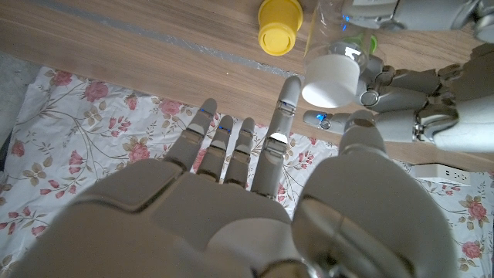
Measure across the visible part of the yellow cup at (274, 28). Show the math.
True size ≈ 4.6 cm
Edges: (259, 28), (299, 28)
Size in the image = 299 − 259 = 40 px
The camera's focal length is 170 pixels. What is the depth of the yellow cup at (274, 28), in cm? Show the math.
Depth = focal length × true size / size in the image = 170 × 4.6 / 40 = 19.5 cm
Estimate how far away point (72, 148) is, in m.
0.455
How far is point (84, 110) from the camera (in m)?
0.477
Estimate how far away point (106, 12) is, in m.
0.254
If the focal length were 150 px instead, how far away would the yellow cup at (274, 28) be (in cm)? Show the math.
Depth = focal length × true size / size in the image = 150 × 4.6 / 40 = 17.2 cm
